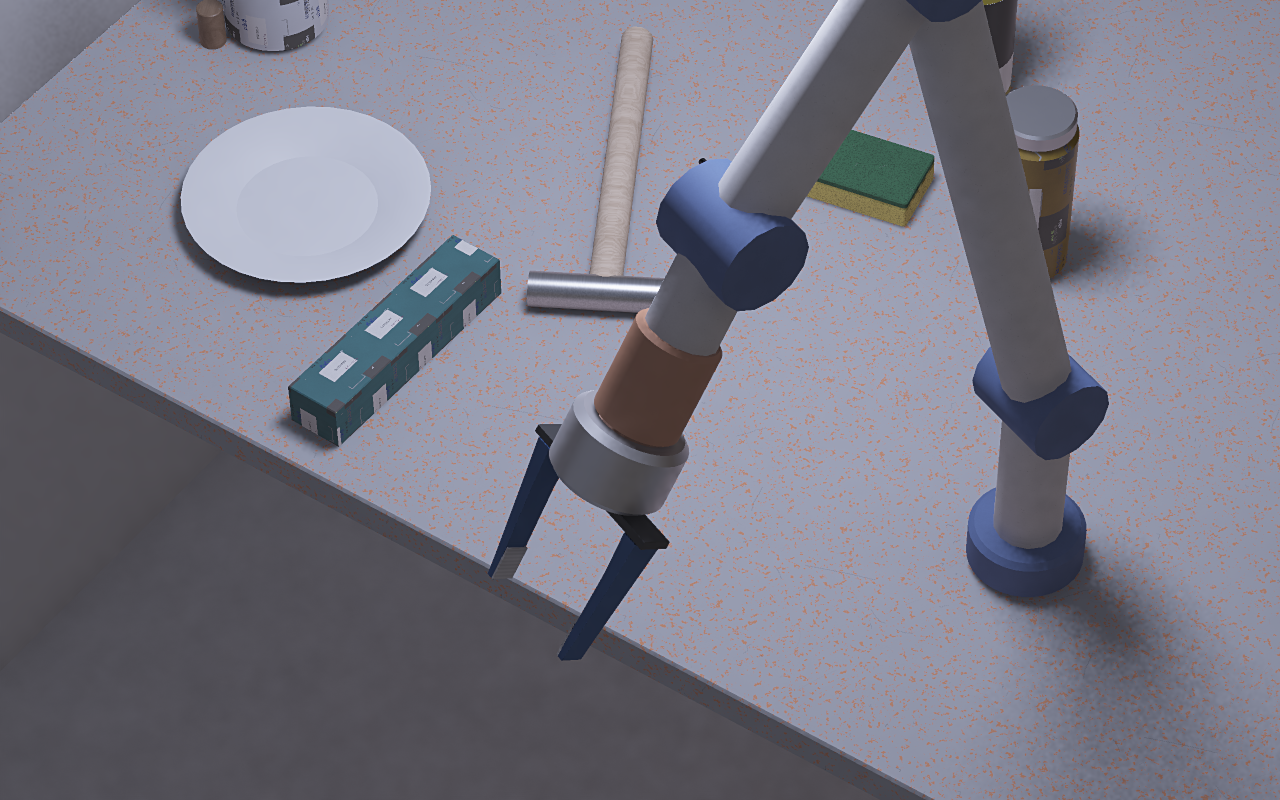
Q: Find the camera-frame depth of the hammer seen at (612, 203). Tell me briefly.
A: The camera is 2.87 metres from the hammer seen at (612, 203).
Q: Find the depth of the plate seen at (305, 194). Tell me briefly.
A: The camera is 2.91 metres from the plate seen at (305, 194).
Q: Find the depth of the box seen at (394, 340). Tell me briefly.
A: The camera is 2.76 metres from the box seen at (394, 340).
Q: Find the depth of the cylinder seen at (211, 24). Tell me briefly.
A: The camera is 3.00 metres from the cylinder seen at (211, 24).
